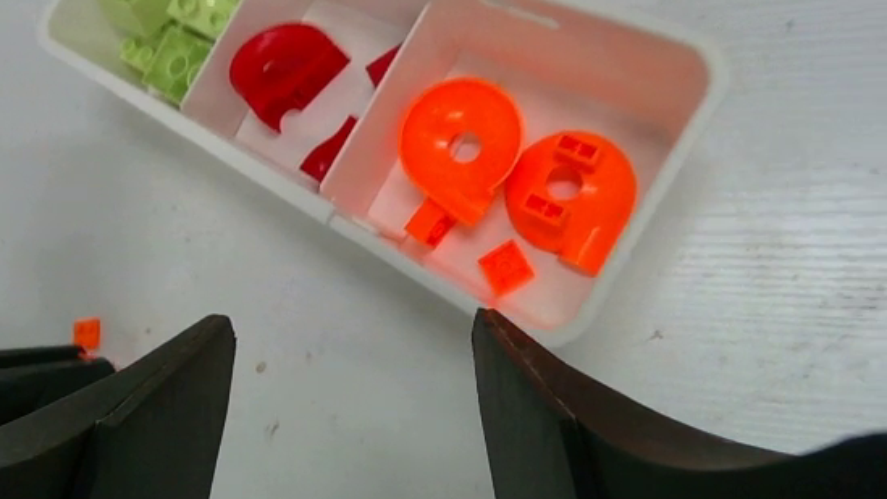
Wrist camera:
(1) To set a cup down as far from the white tray at pixel <638, 81> as possible, which side of the image should it go on, right or left?
Solution: left
(2) Which side of the frame, left or right, holds the white tray at pixel <638, 81>?
Solution: right
(3) In the camera image, if the gripper moves a little to the right, is it moving toward or away from the small orange lego at pixel <506, 267>?
Solution: toward
